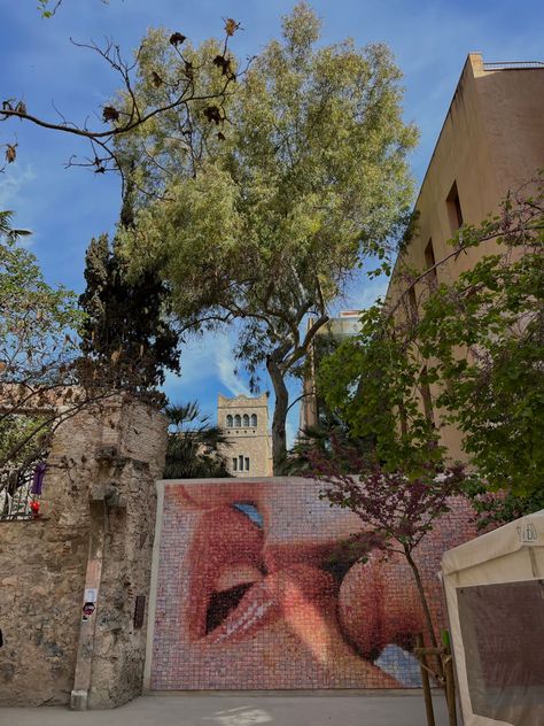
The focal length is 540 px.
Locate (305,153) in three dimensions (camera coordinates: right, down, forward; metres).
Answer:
(0.92, -5.68, 14.56)

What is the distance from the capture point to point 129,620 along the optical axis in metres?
8.48

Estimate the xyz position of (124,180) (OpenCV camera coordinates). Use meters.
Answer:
(-0.99, -1.23, 3.62)

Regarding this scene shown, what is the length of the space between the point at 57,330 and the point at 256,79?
9.59m

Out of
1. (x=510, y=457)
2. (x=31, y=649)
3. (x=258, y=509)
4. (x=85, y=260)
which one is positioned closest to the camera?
(x=510, y=457)

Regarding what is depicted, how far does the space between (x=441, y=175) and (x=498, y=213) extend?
10.0 feet

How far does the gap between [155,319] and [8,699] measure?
10074mm

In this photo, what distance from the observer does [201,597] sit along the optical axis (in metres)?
9.14

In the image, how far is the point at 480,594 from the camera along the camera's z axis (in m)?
5.34

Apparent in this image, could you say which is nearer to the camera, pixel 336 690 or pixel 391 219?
pixel 336 690

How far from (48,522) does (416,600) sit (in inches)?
245

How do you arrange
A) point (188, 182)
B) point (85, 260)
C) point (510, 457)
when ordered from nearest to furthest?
point (510, 457), point (188, 182), point (85, 260)

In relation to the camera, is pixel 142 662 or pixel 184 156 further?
pixel 184 156

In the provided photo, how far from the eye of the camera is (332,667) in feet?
28.6

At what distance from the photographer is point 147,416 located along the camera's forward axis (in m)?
9.90

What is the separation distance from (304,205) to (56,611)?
10.2 meters

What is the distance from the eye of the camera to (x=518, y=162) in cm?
1019

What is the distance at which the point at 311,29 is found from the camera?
15.3m

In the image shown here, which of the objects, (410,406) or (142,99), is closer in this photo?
(410,406)

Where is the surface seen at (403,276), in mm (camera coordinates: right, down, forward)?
(1453, -958, 5934)

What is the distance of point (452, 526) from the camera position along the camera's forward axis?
943 centimetres

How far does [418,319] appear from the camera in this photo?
5.95 meters

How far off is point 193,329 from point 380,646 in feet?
32.9
